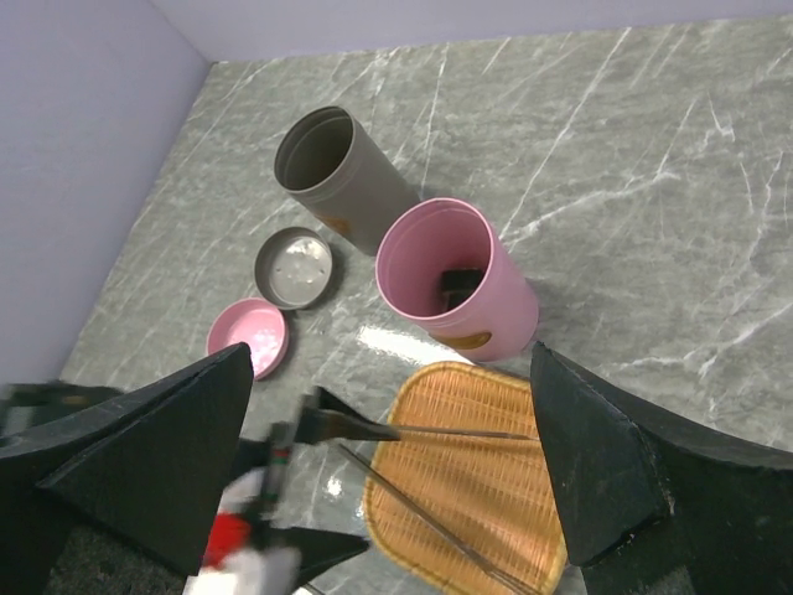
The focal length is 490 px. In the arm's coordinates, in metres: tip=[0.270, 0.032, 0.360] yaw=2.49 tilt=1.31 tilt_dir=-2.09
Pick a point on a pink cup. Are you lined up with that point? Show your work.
Pink cup: at (441, 236)
Going straight down, the gripper lands at: (575, 453)
Error right in the picture ≈ -0.080 m
Error up in the picture ≈ 0.189 m
Picture right, in the arm's axes = (cos(yaw), sin(yaw)) = (cos(2.49), sin(2.49)) = (-0.795, 0.606)
Picture up, in the arm's axes = (-sin(yaw), cos(yaw)) = (-0.606, -0.795)
Move = error right × picture right + error up × picture up = -0.080 × (-0.795, 0.606) + 0.189 × (-0.606, -0.795) = (-0.051, -0.199) m
Goal = tip + move = (0.270, 0.032) + (-0.051, -0.199) = (0.219, -0.167) m
Length of the move = √((-0.051)² + (-0.199)²) = 0.205 m
Lined up (within 0.02 m)? 0.205 ≥ 0.02, so no
